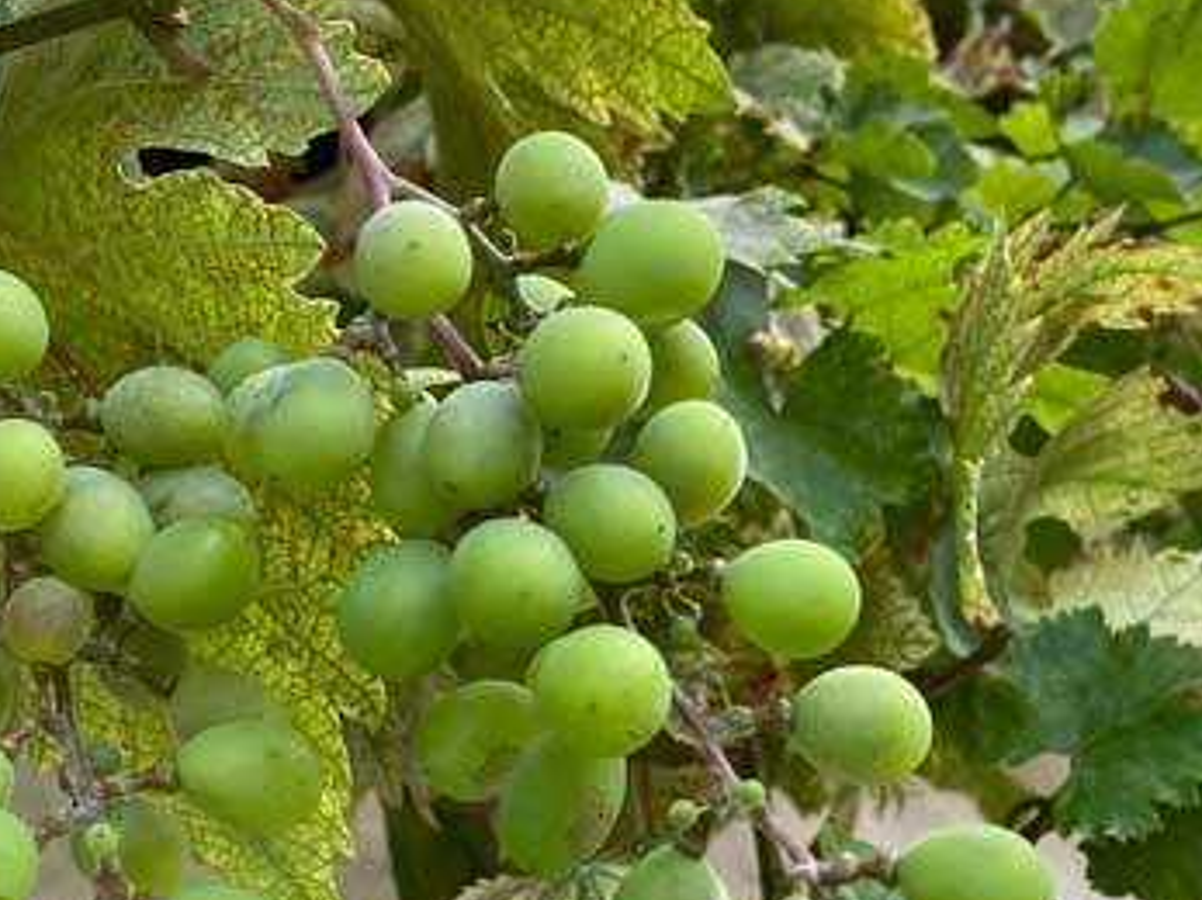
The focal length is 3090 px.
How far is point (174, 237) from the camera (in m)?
0.454
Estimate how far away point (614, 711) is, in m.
0.392
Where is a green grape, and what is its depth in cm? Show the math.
Pixel: (652, 261)
Opposite edges: (583, 278), (718, 247)
Size in the image = sqrt((718 - 583)**2 + (278 - 247)**2) = 139 px
Actual size ~ 1.9 cm
Depth = focal length * actual size / size in the image = 3090 * 1.9 / 139 = 42.2 cm
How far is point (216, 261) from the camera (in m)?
0.450
